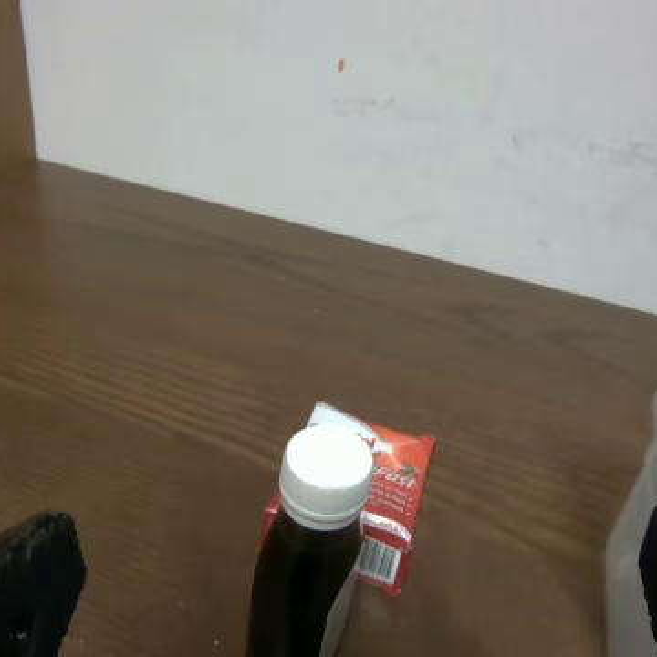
Check this for me: is the white cap at 325,480 wider than 4 cm? Answer: no
Relative to the dark bottle at 303,572, how far left/right, up/down and forward/back is the white cap at 325,480, using the camera's directions? Answer: 0.8 cm to the right, then 3.3 cm up, then 1.1 cm back
